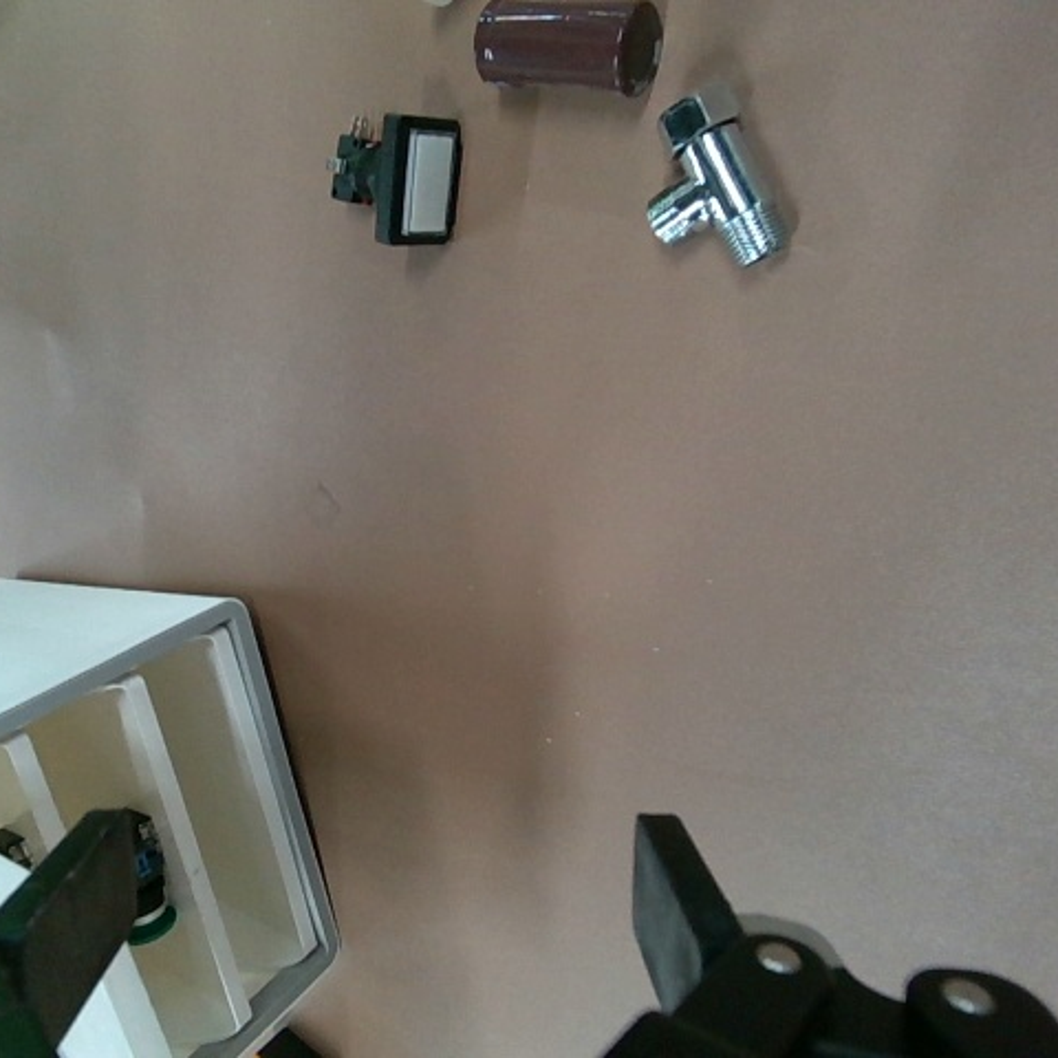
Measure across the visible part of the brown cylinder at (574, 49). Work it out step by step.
True size ≈ 6.6 cm
Endpoints: (474, 49), (660, 49)
Size in the image = 660 − 474 = 186 px
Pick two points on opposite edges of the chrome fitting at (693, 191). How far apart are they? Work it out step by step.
True size ≈ 3.7 cm
Endpoints: (646, 213), (752, 165)
Size in the image = √((752 − 646)² + (213 − 165)²) = 116 px
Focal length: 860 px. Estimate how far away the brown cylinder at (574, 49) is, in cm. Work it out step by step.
Distance from the camera = focal length × true size ÷ size in the image = 860 × 6.6 ÷ 186 = 30.5 cm
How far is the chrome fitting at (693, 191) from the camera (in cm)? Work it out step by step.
Distance from the camera = focal length × true size ÷ size in the image = 860 × 3.7 ÷ 116 = 27.4 cm
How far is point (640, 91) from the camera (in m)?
0.30
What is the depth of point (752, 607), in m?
0.34
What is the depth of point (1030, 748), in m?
0.29
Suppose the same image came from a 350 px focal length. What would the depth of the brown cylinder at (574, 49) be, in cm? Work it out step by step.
Distance from the camera = focal length × true size ÷ size in the image = 350 × 6.6 ÷ 186 = 12.4 cm
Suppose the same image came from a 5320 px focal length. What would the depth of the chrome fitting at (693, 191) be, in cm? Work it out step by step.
Distance from the camera = focal length × true size ÷ size in the image = 5320 × 3.7 ÷ 116 = 169.7 cm
